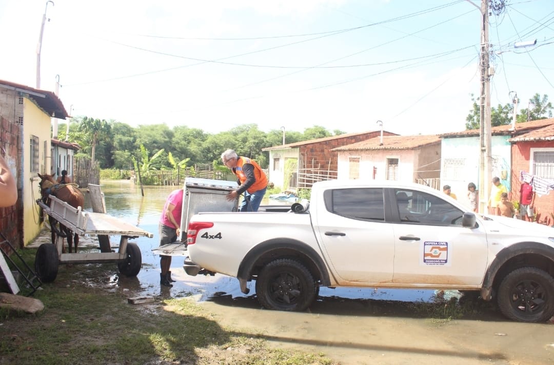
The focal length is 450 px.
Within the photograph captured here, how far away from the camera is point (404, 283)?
5.57 meters

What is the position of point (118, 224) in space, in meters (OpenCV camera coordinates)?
(-2.57, 0.69, 7.28)

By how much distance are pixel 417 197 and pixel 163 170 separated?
38.1 m

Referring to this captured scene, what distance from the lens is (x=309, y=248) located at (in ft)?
18.4

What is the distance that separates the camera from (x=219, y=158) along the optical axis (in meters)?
57.5

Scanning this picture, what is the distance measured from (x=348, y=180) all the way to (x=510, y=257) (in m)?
2.17

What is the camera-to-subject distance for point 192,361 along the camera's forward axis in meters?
4.16

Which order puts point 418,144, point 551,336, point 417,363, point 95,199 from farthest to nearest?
point 418,144, point 95,199, point 551,336, point 417,363

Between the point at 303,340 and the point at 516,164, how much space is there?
1484 centimetres

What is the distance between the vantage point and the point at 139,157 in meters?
58.8

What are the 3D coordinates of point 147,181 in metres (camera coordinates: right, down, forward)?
(-11.71, -0.12, 40.72)

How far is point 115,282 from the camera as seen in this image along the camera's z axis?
23.6ft

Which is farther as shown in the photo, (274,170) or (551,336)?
(274,170)

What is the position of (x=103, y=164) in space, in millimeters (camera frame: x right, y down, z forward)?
(-23137, -2365, 59969)

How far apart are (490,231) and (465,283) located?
0.70 m

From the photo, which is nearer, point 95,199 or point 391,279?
point 391,279

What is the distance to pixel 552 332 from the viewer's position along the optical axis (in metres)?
5.19

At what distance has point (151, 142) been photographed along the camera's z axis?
6303 cm

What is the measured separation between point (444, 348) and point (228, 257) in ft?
8.96

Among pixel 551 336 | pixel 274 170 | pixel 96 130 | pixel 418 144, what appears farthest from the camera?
pixel 96 130

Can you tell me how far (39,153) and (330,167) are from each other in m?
23.4

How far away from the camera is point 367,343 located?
479cm

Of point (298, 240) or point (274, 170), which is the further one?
point (274, 170)
